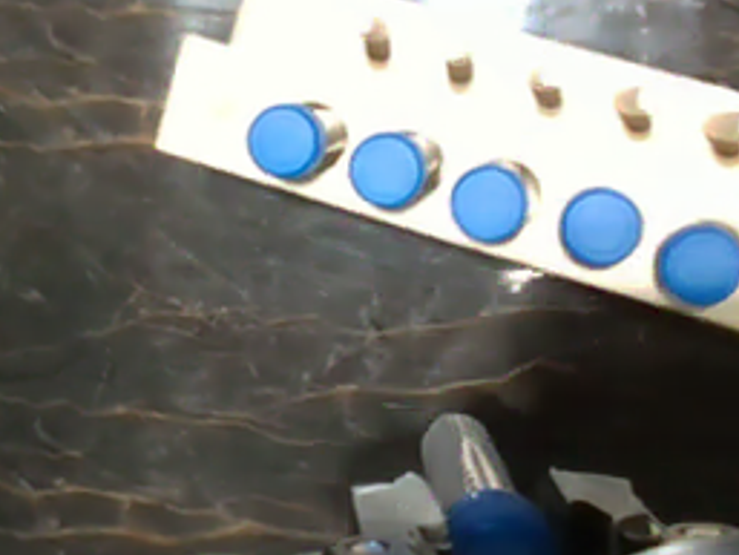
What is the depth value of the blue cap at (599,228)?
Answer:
Measured from the camera, the blue cap at (599,228) is 13.5in away.
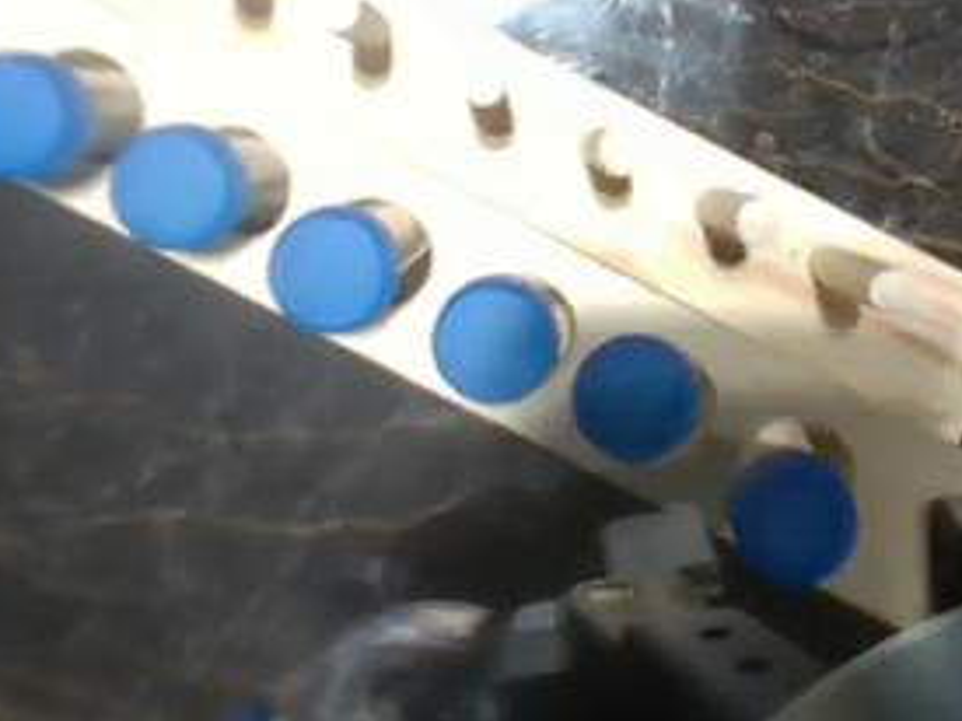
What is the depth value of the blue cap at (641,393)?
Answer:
Measured from the camera, the blue cap at (641,393) is 10.1in away.
